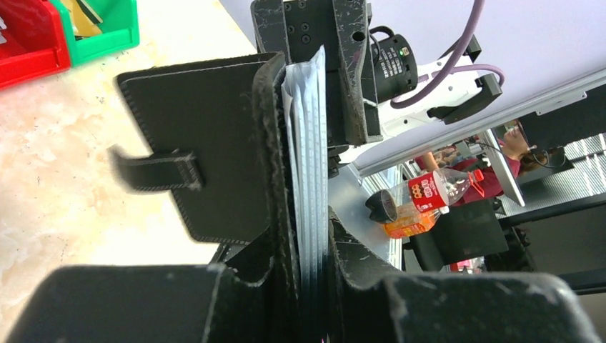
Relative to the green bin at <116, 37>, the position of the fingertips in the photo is lower.
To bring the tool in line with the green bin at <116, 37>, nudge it left.
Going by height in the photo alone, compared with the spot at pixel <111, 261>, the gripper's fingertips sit higher.
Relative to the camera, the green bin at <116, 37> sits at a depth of 0.43 m.
